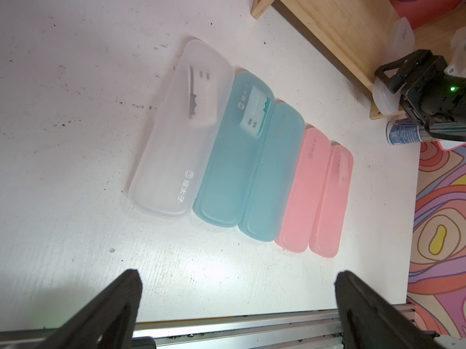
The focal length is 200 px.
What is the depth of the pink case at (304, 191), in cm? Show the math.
Actual size ≈ 22.0 cm
Edges: (289, 250), (321, 132)
Apparent size = √((321 - 289)² + (250 - 132)²) = 122 px
Depth = focal length × actual size / apparent size = 200 × 22.0 / 122 = 36.1 cm
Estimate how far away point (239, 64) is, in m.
0.306
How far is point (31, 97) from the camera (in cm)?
18.5
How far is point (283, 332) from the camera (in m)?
0.343
